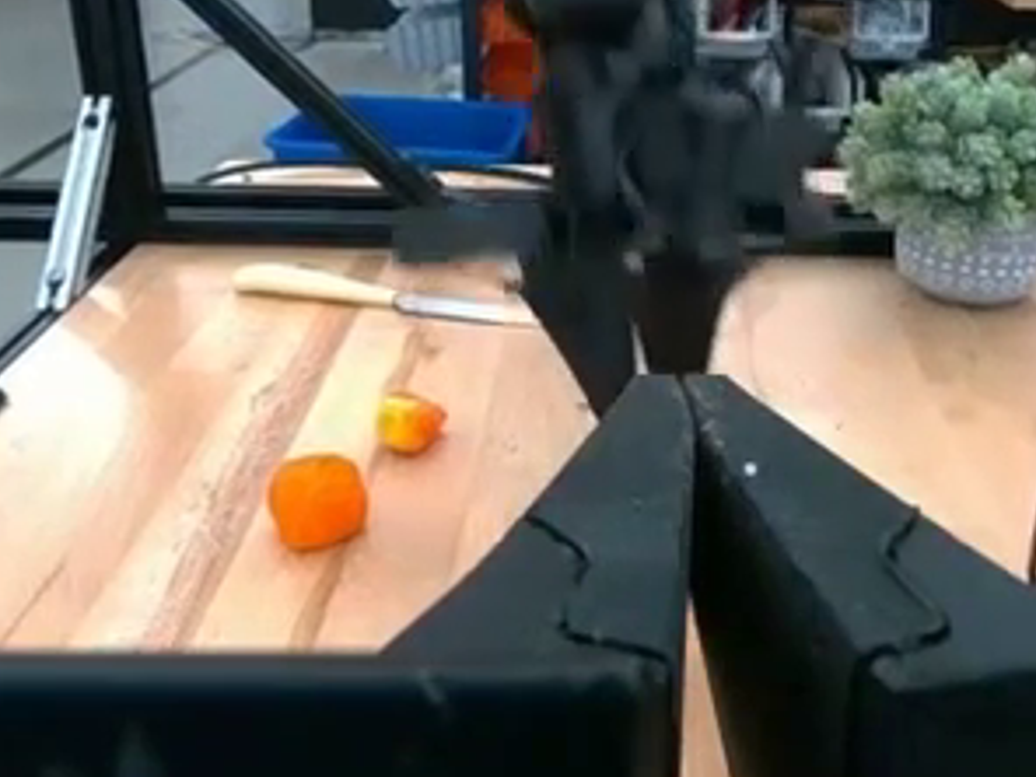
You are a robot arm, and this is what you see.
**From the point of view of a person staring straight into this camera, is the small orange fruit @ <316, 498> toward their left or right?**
Right.

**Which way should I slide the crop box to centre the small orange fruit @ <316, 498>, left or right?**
Left.

